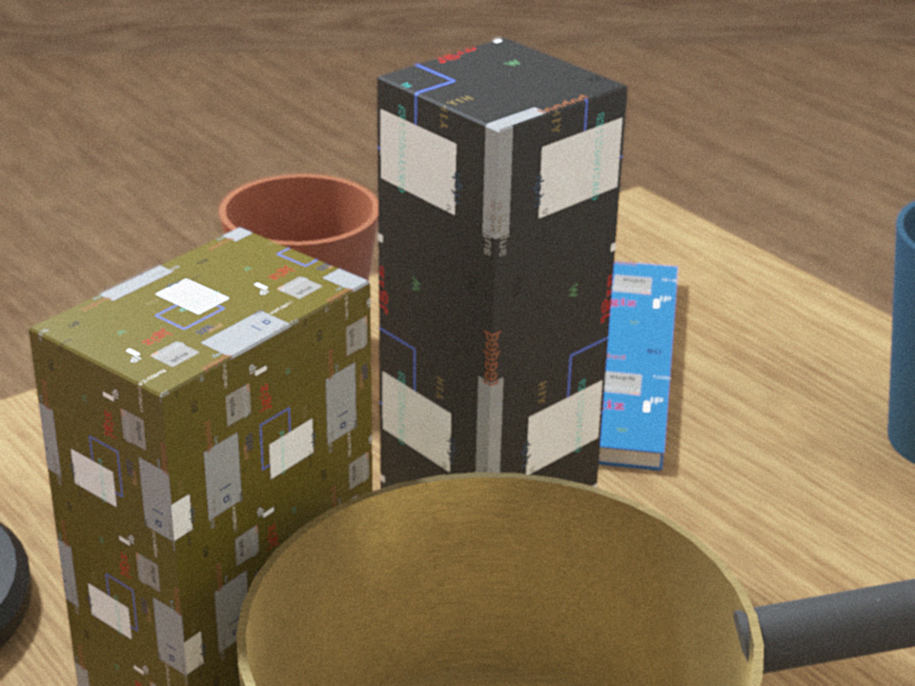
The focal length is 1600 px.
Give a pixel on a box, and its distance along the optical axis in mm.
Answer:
[196, 446], 525 mm

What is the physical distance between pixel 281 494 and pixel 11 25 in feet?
11.149

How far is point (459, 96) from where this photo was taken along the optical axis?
593 millimetres

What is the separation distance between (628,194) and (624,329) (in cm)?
19.0

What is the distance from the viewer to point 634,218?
39.06 inches

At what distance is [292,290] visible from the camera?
0.562 metres

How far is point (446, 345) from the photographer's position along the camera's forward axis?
0.635 meters

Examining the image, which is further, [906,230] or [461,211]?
[906,230]

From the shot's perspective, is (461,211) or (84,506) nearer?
(84,506)

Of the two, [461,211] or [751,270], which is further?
[751,270]

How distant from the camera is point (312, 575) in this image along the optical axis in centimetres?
57.3

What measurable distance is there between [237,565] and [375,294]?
14.03 inches

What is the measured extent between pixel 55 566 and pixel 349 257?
20.6cm

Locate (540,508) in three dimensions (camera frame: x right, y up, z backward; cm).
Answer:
(3.1, -6.1, -59.6)

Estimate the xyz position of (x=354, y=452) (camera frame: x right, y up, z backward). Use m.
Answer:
(-0.039, -0.041, -0.598)

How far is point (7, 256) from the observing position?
290.6 cm

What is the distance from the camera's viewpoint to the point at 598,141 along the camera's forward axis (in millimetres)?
607

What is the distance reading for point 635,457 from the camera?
0.762m
